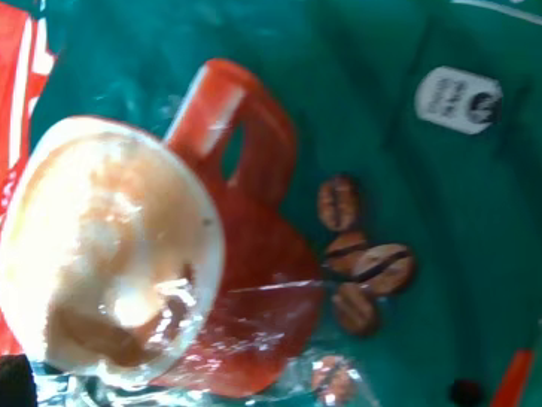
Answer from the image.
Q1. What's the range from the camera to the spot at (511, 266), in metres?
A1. 0.082 metres

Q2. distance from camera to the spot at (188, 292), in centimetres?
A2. 9.8 centimetres

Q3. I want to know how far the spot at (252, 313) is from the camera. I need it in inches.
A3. 3.8 inches

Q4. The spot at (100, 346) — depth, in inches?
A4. 4.1 inches

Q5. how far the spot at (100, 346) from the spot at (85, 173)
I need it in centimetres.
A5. 3.7 centimetres

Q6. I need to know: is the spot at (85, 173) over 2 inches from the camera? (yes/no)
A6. yes

